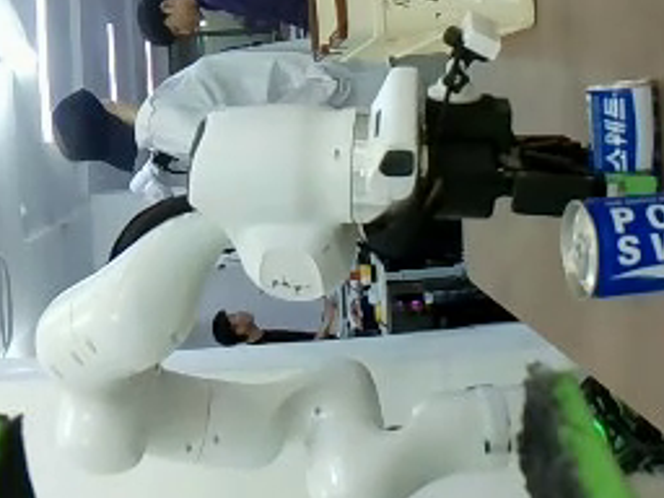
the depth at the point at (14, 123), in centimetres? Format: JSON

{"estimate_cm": 439.9}

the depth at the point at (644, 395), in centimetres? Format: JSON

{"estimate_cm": 72.1}

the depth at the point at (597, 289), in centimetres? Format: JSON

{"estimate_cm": 46.5}

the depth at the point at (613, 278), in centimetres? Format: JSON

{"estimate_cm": 46.2}

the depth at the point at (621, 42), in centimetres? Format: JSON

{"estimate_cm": 70.7}

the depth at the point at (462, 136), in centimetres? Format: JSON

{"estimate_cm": 66.7}

